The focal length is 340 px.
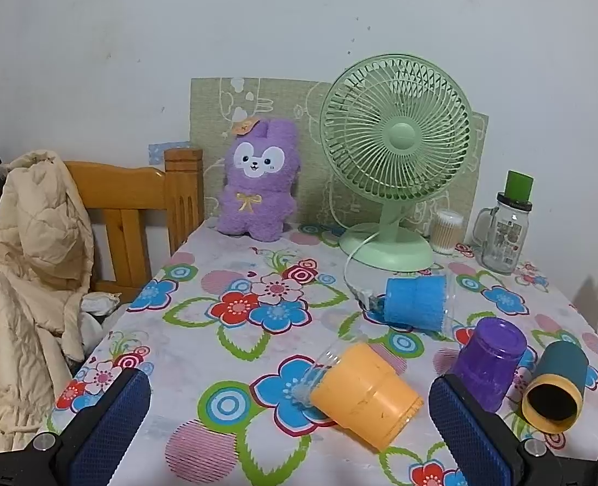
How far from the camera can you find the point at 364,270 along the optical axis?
52.4 centimetres

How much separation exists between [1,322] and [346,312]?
454mm

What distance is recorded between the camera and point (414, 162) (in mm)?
427

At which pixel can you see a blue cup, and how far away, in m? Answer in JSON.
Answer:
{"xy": [415, 303], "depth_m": 0.358}

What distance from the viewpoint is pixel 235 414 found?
25.2 cm

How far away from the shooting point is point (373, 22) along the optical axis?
536 millimetres

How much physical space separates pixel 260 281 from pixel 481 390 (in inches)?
12.55

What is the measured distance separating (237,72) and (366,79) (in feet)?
0.981

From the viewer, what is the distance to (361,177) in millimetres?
464

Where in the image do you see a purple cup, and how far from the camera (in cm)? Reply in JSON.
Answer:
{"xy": [491, 363], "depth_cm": 23.6}

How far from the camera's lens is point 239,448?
0.723 ft

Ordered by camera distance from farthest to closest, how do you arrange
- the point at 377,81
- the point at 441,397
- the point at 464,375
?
the point at 377,81 > the point at 464,375 > the point at 441,397

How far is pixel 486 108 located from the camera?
22.87 inches

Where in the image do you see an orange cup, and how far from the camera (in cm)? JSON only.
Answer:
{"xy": [363, 396], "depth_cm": 21.9}

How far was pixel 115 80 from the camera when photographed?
1.911ft

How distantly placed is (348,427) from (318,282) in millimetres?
261

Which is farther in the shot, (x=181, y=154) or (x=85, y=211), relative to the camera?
(x=85, y=211)

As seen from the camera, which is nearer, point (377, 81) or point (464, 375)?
point (464, 375)

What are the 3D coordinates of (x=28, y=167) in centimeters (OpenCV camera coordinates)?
(-61.3, -19.1, 56.7)

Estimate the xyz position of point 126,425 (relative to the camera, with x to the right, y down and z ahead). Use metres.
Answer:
(-0.053, 0.055, 0.082)

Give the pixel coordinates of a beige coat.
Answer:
[12, 287]
